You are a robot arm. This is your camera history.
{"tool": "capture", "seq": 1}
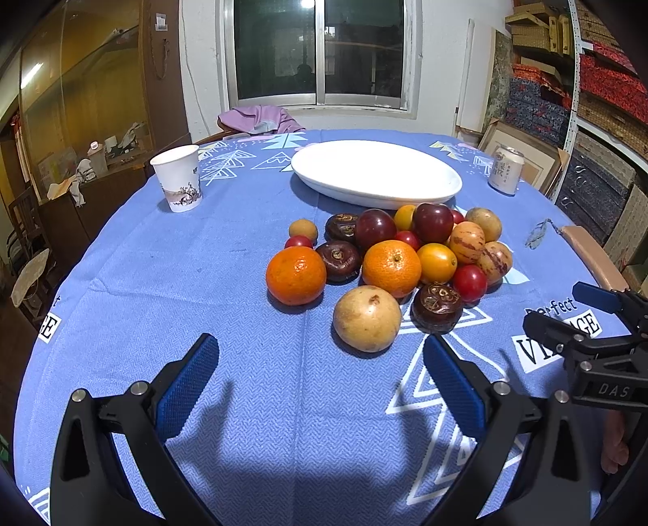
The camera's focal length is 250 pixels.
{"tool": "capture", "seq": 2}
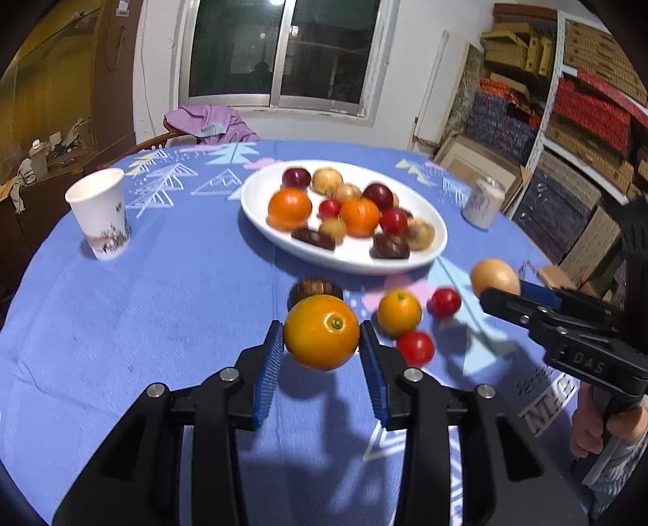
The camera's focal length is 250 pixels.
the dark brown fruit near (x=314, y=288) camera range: 19.6 centimetres
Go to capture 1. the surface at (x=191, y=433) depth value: 11.4 centimetres
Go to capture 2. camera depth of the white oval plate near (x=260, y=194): 29.8 centimetres
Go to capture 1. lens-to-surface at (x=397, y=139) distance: 57.3 centimetres
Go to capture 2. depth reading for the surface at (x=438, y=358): 18.6 centimetres
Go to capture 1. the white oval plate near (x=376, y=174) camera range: 37.5 centimetres
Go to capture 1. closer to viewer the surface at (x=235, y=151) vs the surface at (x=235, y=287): the surface at (x=235, y=287)
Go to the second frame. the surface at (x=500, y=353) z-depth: 19.1 centimetres
